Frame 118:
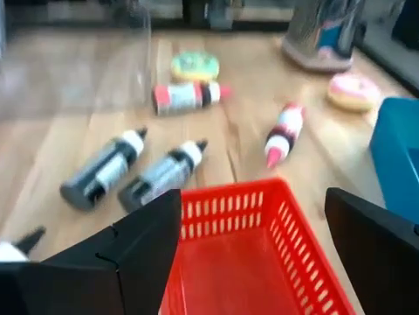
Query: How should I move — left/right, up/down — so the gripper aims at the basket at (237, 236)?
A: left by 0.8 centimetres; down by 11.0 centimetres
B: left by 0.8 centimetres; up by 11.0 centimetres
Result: A
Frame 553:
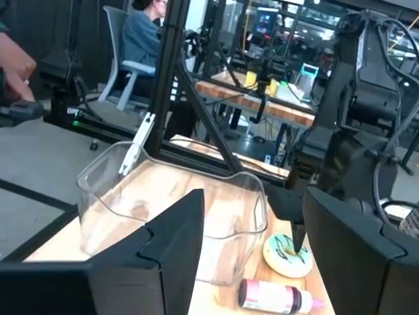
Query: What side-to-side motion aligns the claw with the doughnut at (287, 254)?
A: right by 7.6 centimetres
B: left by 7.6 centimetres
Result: A
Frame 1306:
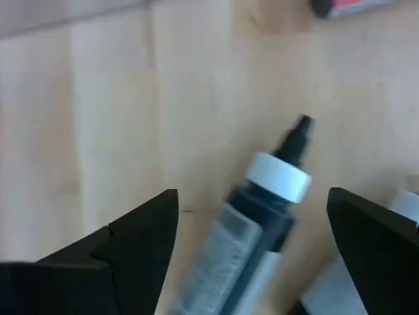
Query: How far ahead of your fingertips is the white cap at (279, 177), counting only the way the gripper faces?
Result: 1.7 centimetres.
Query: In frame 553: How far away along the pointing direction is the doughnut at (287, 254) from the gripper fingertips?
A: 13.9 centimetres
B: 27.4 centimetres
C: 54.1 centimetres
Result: B
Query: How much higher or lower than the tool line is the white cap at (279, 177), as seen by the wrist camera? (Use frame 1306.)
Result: Up by 0.3 centimetres.
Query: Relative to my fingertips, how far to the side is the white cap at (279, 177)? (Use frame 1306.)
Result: Right by 0.9 centimetres.
